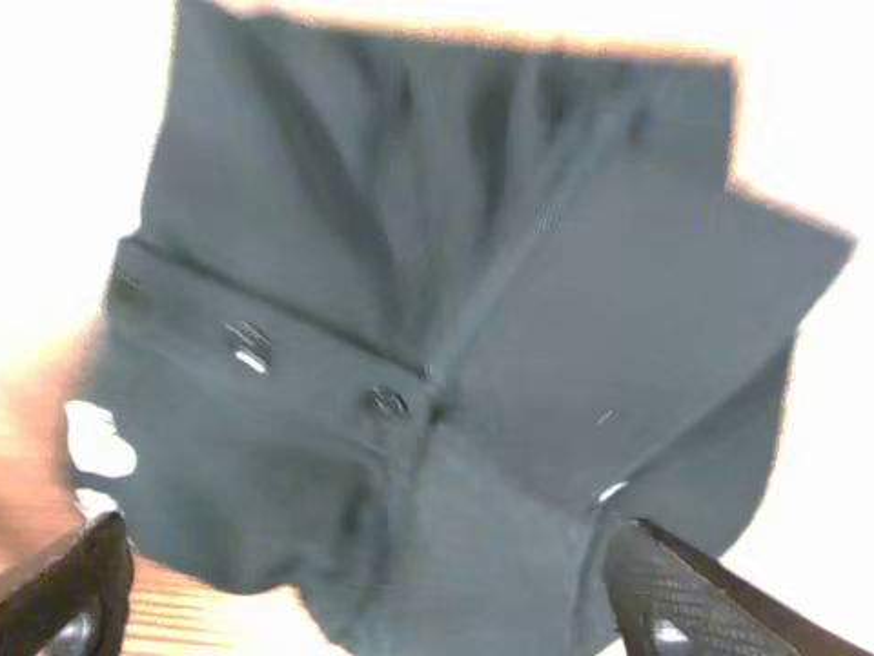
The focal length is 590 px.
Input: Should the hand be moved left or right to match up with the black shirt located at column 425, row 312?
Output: Right.
